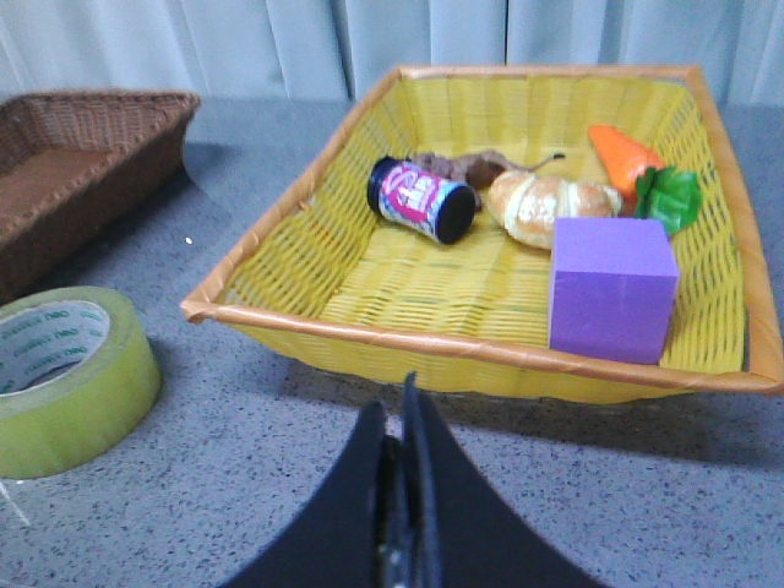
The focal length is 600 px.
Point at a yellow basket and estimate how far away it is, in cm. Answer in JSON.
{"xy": [336, 287], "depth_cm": 42.7}
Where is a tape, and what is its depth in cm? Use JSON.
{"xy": [80, 374], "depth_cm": 32.3}
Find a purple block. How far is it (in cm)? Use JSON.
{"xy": [614, 278], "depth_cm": 31.4}
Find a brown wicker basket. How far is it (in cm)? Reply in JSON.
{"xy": [86, 153], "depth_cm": 66.9}
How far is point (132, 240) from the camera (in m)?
0.528
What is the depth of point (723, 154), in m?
0.407
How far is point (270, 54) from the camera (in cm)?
76.5
